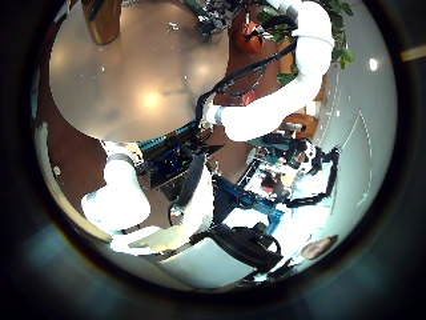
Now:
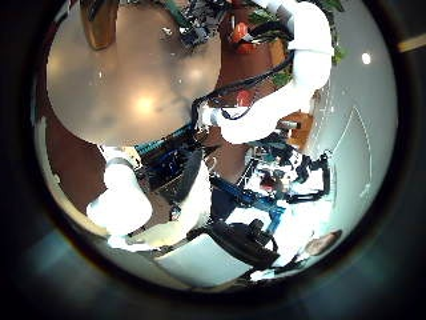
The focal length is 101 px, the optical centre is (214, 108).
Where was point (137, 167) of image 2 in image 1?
[138, 163]
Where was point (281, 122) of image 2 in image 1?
[285, 123]
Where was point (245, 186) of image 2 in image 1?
[246, 186]
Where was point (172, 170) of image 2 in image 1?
[174, 166]
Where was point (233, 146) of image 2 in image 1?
[236, 144]
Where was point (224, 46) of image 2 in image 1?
[232, 43]
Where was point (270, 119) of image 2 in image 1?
[279, 121]
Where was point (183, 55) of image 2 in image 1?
[190, 50]
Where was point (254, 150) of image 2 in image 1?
[257, 150]
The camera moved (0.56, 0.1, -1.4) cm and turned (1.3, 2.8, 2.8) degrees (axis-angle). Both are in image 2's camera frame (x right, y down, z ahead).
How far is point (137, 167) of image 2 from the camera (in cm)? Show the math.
Match in image 1: (138, 163)
Lens distortion: too large to triangulate
Depth by eye ≈ 32.1 cm
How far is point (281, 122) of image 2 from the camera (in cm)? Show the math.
Match in image 1: (285, 123)
Lens distortion: too large to triangulate
Depth by eye ≈ 686.7 cm
